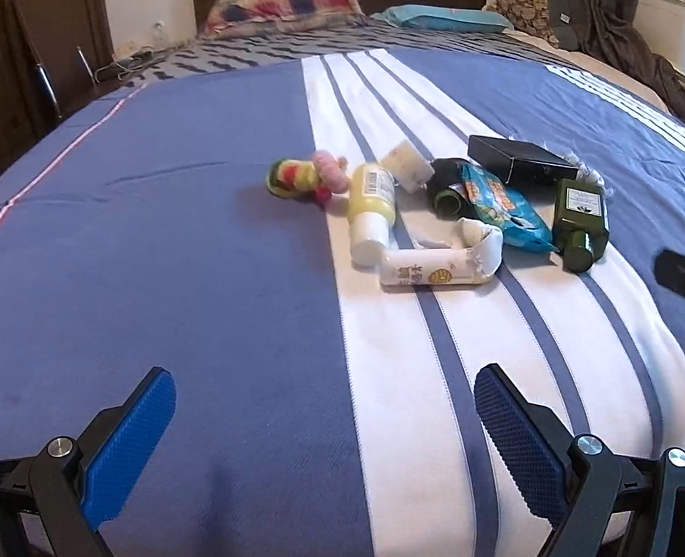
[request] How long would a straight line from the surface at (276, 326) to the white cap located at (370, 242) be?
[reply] 7.1 cm
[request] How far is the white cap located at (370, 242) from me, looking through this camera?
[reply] 20.9 cm
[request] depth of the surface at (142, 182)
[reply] 32.0 cm
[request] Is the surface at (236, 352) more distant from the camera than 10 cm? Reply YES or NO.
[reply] YES
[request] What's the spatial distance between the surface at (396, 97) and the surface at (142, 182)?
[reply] 35.1 cm
